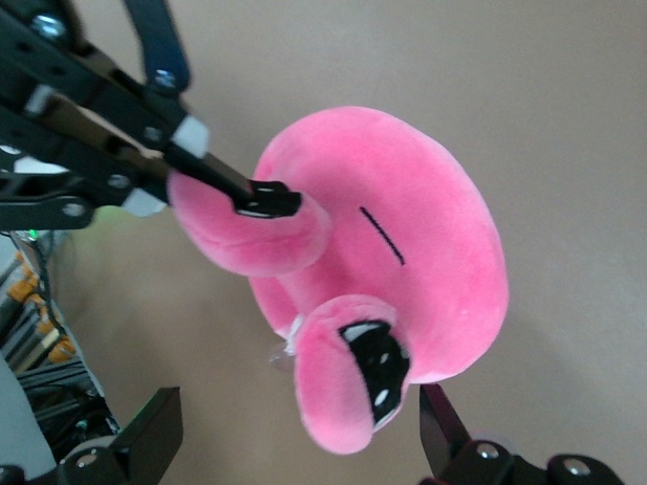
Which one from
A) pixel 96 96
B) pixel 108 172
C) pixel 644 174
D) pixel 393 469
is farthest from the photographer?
pixel 393 469

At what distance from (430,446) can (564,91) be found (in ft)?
1.76

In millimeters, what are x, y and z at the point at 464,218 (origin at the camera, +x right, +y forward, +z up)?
(87, 251, 15)

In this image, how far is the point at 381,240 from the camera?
0.28m

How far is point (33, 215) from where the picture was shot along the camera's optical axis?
0.21 metres

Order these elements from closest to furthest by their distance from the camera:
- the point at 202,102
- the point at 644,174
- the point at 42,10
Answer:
the point at 42,10
the point at 644,174
the point at 202,102

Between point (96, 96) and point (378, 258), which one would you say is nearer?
point (96, 96)

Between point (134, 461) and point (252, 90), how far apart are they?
26.57 inches

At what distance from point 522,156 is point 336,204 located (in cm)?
36.3

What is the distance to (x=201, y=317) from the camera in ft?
2.40

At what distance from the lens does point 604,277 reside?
0.49m

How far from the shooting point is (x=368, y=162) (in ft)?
0.90

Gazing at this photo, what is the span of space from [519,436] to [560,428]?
0.05m

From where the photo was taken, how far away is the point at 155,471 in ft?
0.41

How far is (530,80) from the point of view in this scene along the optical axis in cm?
53.1

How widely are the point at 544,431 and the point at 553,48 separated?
0.50m

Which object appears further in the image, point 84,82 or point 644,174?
point 644,174

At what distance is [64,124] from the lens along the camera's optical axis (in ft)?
0.65

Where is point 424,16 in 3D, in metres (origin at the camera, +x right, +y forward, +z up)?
(0.147, 0.589, 0.331)

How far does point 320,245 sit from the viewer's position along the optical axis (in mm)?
283

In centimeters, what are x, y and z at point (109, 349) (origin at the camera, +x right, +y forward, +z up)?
(-43.5, 82.3, -21.8)

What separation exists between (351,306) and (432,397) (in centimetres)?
11.5

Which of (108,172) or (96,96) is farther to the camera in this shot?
(108,172)
